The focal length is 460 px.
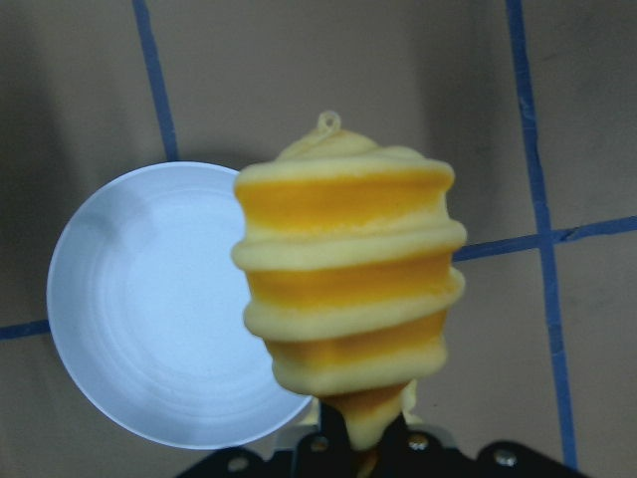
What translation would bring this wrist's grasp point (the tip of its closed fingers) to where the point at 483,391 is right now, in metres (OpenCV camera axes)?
(0.108, 0.055, 0.180)

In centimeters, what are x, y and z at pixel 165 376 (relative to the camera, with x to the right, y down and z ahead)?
(-11.5, 10.2, 34.3)

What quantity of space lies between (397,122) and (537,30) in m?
0.11

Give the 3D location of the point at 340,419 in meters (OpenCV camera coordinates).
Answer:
(0.006, 0.050, 0.127)

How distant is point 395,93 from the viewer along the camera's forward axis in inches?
12.20

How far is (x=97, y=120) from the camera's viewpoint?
1.048ft

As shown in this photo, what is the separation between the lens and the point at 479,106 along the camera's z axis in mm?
310

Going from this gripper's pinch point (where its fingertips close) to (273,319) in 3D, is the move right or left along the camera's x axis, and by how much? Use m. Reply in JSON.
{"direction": "left", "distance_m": 0.023}

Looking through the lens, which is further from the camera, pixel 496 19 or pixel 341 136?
pixel 496 19

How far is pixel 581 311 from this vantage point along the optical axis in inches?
12.96

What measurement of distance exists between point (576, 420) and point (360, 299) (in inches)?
12.48

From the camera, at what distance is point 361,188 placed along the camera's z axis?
109 millimetres

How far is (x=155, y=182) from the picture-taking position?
0.31 m

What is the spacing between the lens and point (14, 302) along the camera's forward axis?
13.50 inches

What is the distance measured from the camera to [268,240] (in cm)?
11.4

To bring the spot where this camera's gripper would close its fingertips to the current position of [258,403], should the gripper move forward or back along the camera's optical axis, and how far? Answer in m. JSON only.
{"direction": "forward", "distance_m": 0.171}

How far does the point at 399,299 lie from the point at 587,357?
0.29m

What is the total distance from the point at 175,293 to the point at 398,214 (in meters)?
0.26

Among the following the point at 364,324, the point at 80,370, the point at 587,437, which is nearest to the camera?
the point at 364,324

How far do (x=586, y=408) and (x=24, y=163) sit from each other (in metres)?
0.44

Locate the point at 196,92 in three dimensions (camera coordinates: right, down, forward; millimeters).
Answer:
(-84, -100, 314)

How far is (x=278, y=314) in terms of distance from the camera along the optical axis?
0.371 ft

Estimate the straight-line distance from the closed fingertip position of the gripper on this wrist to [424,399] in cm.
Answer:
20.3

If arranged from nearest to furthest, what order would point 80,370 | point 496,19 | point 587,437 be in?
point 496,19 < point 80,370 < point 587,437

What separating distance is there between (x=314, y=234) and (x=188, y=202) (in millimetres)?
230

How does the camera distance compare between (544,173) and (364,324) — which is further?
(544,173)

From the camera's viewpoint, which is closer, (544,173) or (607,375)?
(544,173)
